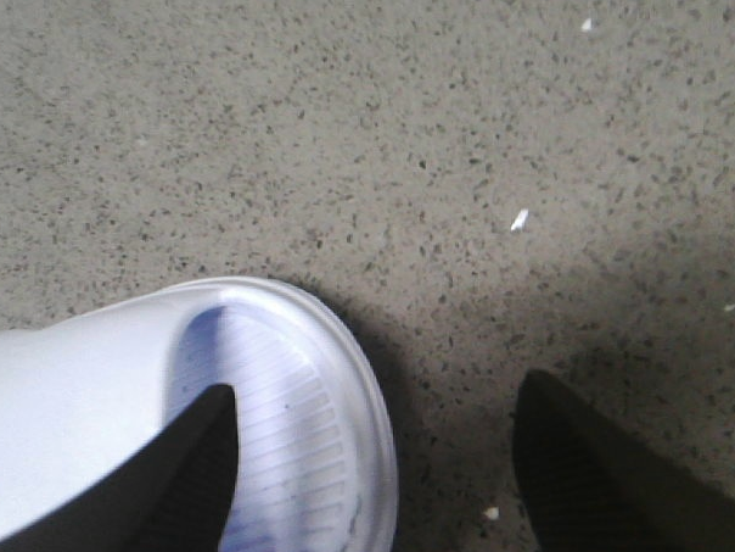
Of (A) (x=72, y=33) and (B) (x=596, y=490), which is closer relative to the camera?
(B) (x=596, y=490)

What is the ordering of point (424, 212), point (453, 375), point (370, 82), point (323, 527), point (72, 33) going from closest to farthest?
point (323, 527) → point (453, 375) → point (424, 212) → point (370, 82) → point (72, 33)

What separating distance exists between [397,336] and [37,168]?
0.182 m

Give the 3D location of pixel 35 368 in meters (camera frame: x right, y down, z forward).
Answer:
(-0.086, 0.024, 0.159)

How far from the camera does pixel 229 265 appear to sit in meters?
0.203

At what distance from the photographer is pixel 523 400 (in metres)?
0.110

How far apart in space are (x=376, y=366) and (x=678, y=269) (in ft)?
0.275

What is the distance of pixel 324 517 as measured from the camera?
13.6cm

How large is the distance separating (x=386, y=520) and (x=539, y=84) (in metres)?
0.134

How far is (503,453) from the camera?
0.152 m

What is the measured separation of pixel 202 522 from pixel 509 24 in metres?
0.175

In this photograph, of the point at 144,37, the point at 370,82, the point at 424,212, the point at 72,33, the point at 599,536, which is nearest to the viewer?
the point at 599,536

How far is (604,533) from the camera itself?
0.079 metres

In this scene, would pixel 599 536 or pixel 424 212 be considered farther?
pixel 424 212

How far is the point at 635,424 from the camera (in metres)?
0.143

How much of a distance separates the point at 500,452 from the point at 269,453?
0.191 ft

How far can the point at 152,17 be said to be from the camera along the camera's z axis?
0.266 m

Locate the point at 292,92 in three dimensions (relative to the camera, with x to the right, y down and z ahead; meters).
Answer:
(-0.028, -0.068, 0.221)

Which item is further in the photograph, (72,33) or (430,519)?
(72,33)

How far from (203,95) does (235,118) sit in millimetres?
22

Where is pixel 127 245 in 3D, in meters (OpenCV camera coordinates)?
(-0.089, -0.011, 0.222)

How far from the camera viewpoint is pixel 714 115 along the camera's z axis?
16.2 cm

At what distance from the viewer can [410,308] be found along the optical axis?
6.85 inches
